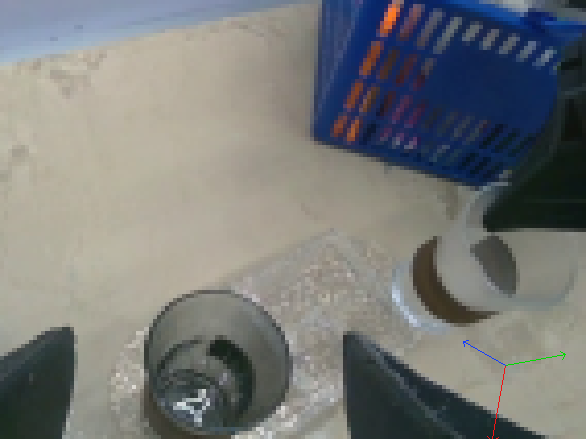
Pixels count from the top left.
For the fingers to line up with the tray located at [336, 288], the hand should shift 96 millimetres right.
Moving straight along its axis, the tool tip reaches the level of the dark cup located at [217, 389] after 104 millimetres.
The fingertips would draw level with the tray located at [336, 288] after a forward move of 221 millimetres.
